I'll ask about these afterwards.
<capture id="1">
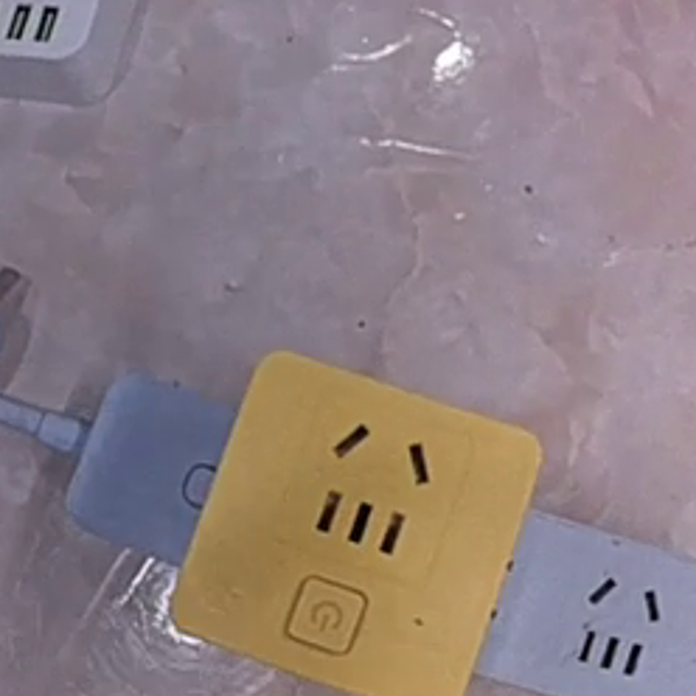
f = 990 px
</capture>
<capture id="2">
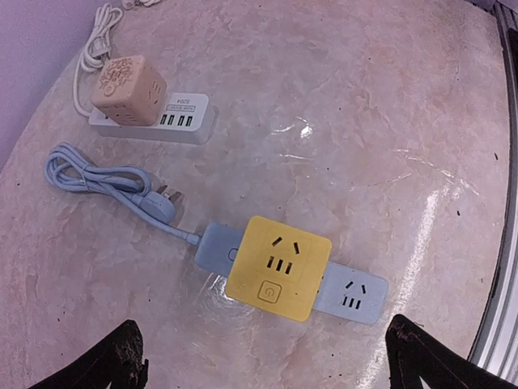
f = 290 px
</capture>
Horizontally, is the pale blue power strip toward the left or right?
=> Right
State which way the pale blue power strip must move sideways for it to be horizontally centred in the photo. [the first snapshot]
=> Left
